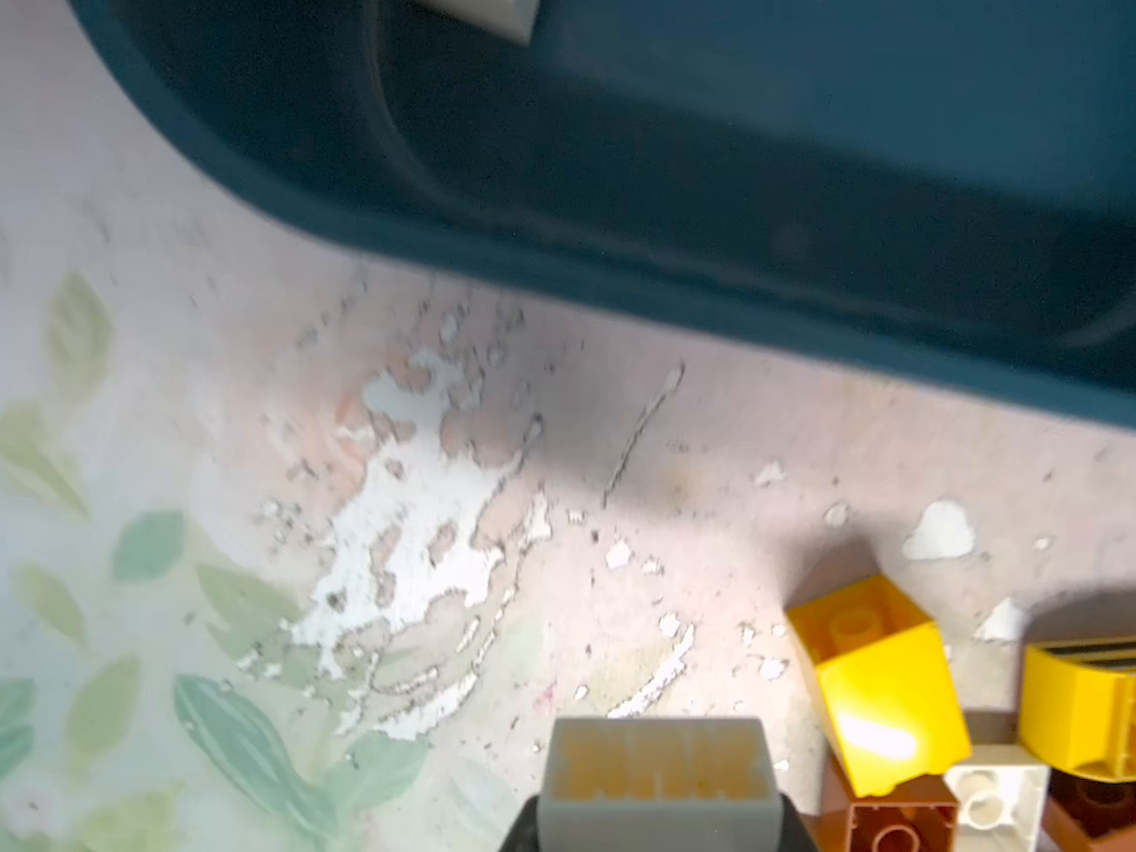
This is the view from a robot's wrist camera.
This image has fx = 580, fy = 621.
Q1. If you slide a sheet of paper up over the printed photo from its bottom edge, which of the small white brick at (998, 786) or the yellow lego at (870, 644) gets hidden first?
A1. the small white brick

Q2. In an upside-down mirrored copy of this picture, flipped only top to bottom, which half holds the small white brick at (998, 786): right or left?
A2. right

